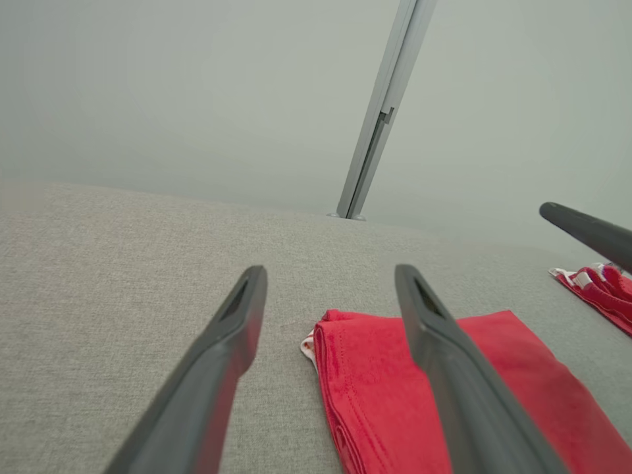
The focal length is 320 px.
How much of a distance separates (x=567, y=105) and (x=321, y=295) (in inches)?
30.40

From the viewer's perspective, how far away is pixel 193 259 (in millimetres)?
310

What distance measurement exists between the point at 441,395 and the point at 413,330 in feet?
0.057

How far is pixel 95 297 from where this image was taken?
0.248 meters

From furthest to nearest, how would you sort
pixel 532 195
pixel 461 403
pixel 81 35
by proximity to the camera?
pixel 532 195 → pixel 81 35 → pixel 461 403

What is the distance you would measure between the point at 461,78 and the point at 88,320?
0.717 m

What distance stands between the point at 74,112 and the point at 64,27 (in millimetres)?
133

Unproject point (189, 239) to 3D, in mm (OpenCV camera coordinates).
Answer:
(-129, 3, 340)

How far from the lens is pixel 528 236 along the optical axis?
0.896 metres

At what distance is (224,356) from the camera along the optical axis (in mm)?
75

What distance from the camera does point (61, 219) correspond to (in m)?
0.327

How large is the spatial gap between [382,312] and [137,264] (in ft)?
0.717

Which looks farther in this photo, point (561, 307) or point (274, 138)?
point (274, 138)

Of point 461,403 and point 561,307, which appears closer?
point 461,403

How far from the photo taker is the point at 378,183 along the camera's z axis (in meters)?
0.757

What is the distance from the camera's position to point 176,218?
14.60 inches

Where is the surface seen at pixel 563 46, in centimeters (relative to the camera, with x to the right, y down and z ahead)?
(51.2, -39.5, 61.7)

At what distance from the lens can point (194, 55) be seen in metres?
0.545

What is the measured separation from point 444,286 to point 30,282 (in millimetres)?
373

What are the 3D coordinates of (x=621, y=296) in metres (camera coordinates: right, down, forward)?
(0.409, 0.081, 0.404)

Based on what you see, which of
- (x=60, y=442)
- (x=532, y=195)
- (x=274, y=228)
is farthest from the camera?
(x=532, y=195)

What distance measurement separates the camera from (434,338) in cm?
7.6

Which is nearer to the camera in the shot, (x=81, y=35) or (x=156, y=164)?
(x=81, y=35)
